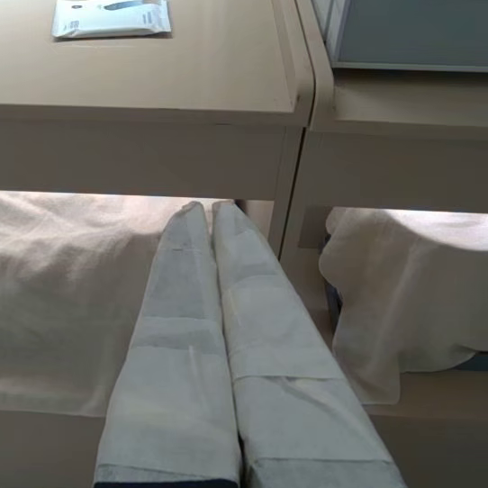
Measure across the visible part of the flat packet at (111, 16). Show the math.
Physical size ≈ 12.3 cm
Edges: (52, 20), (168, 14)
Size in the image = √((168 − 52)² + (20 − 14)²) = 116 px
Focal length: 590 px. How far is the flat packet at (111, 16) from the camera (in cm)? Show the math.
Depth = focal length × physical size / size in the image = 590 × 12.3 / 116 = 62.6 cm
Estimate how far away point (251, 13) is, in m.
0.634
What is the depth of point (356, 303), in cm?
87.3
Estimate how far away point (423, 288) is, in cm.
77.9
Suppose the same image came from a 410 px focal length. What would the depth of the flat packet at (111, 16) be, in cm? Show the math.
Depth = focal length × physical size / size in the image = 410 × 12.3 / 116 = 43.5 cm
